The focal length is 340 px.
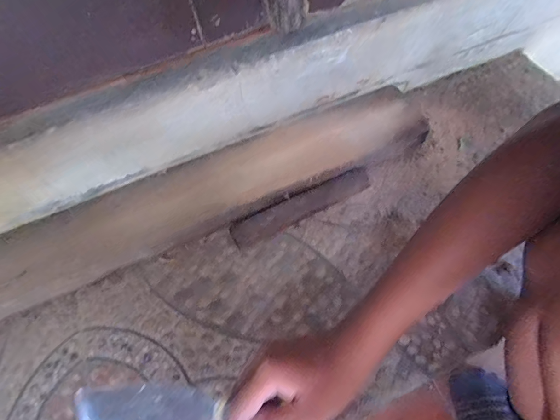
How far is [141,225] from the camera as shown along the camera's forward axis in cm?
43.3

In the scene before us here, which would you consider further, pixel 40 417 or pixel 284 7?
pixel 40 417

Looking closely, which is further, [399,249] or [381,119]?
[381,119]

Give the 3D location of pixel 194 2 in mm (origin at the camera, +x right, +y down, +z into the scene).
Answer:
(-83, -201, 331)

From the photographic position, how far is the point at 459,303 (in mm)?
390

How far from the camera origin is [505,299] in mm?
382

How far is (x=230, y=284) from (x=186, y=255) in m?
0.075

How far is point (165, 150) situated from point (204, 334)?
0.770ft

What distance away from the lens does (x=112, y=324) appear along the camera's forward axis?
1.384 feet

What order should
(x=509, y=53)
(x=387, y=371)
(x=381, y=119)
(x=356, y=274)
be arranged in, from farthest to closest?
1. (x=509, y=53)
2. (x=381, y=119)
3. (x=356, y=274)
4. (x=387, y=371)

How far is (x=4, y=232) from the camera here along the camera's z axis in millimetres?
447

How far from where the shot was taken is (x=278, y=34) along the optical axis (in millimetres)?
373

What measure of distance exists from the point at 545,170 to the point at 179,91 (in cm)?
35.2

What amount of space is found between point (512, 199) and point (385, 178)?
220 mm

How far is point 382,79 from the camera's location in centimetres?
50.0

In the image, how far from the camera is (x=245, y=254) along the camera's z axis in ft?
1.451

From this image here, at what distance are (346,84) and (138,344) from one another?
0.436m

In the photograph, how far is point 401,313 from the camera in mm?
274

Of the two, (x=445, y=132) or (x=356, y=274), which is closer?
(x=356, y=274)

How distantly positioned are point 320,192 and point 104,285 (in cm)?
31.0

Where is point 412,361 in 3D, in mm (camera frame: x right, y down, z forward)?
(147, 168, 366)

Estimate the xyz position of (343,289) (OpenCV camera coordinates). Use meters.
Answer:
(0.079, 0.098, 0.411)

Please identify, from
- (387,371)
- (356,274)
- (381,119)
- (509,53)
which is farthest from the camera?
(509,53)
